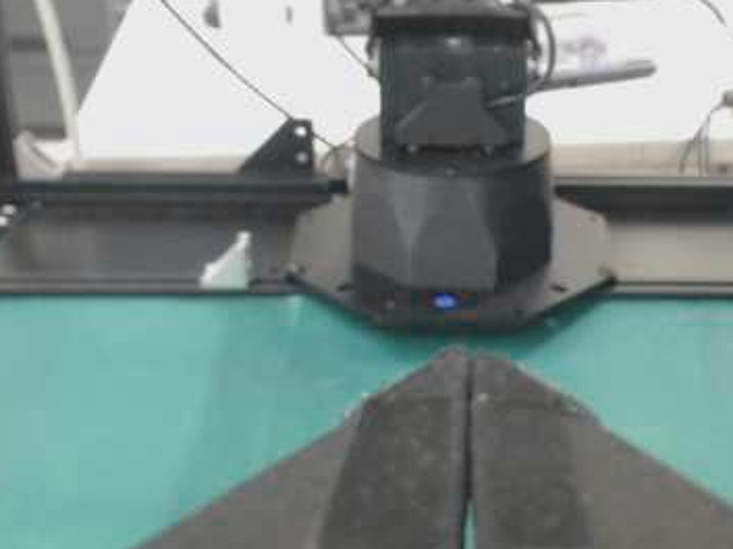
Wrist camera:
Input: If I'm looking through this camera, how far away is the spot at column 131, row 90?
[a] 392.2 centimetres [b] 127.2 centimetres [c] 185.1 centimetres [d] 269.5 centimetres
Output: [b]
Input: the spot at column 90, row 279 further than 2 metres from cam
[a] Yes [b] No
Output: [b]
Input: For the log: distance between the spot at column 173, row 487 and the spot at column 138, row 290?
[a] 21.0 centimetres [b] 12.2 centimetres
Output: [a]
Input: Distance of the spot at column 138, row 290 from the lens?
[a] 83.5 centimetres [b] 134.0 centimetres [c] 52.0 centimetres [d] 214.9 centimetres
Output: [a]
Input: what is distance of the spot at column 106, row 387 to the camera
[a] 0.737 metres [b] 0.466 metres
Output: [a]
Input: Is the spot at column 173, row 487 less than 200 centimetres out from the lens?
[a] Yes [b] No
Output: [a]
